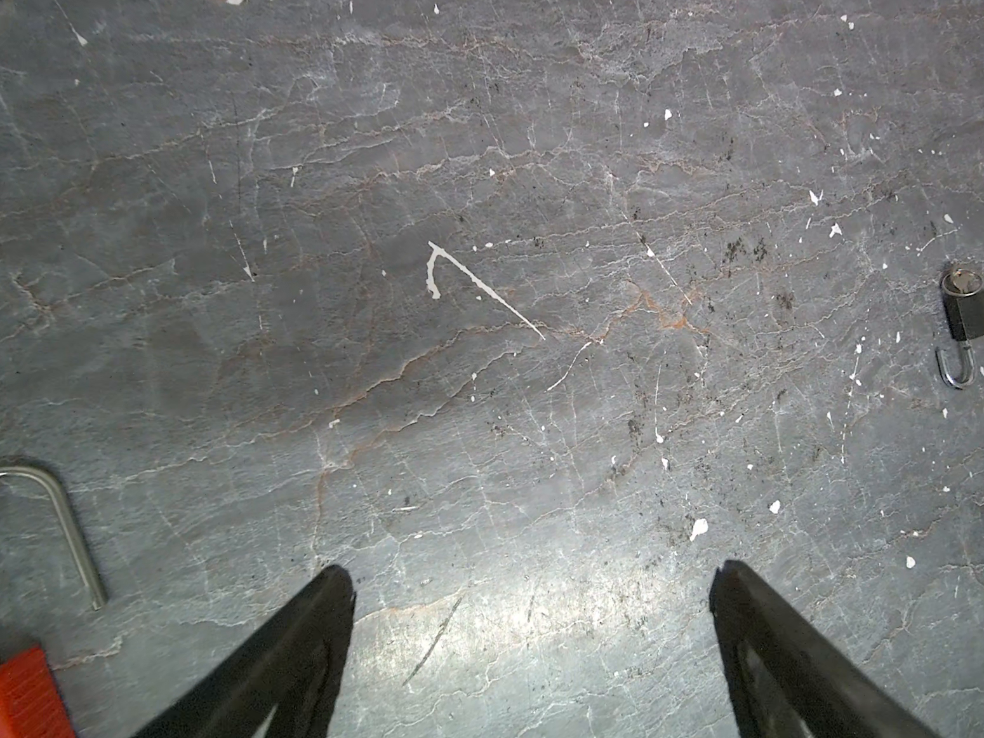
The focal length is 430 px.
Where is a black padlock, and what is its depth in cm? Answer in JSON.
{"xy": [965, 296], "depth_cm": 29.1}
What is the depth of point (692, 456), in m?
0.232
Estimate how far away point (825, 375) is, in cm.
26.3
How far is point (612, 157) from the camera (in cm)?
23.2
